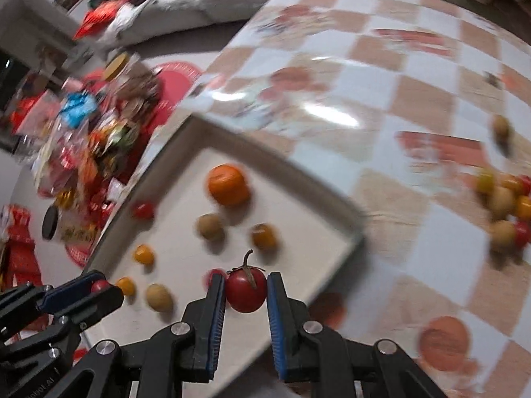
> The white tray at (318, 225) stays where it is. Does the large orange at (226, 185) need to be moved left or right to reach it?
right
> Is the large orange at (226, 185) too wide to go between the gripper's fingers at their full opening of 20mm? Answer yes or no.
yes
